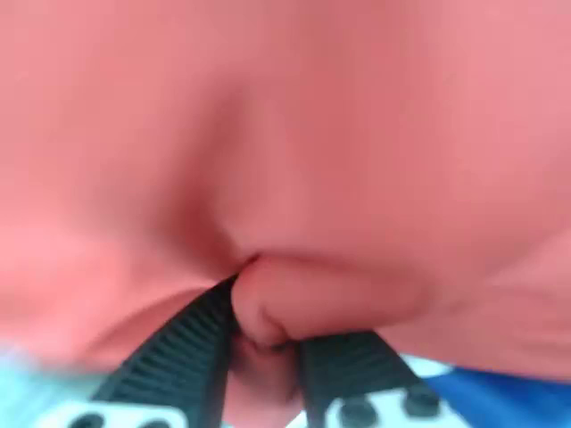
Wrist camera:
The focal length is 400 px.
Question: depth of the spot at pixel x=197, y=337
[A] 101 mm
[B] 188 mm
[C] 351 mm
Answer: A

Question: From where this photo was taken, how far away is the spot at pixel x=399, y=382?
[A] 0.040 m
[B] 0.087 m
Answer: B

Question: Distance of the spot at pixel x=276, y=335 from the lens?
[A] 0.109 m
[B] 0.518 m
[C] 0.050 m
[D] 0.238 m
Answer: A

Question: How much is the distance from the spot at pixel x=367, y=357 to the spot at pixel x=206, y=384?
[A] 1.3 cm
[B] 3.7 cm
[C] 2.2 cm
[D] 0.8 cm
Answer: B

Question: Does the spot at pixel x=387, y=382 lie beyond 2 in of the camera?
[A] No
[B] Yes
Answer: B

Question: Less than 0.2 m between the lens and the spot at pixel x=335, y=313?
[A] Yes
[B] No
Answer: A

